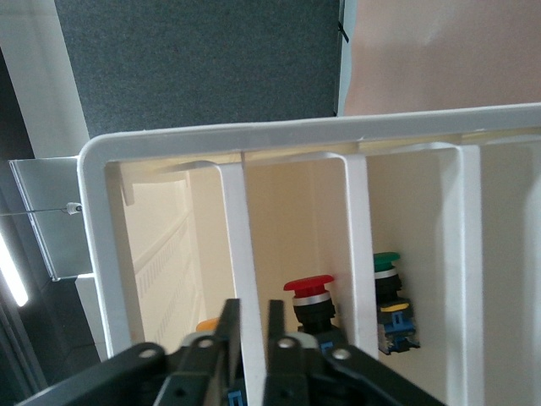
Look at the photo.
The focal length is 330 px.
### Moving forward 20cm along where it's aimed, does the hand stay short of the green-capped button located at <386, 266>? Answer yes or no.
no

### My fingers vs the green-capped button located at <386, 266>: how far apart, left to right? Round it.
11cm right

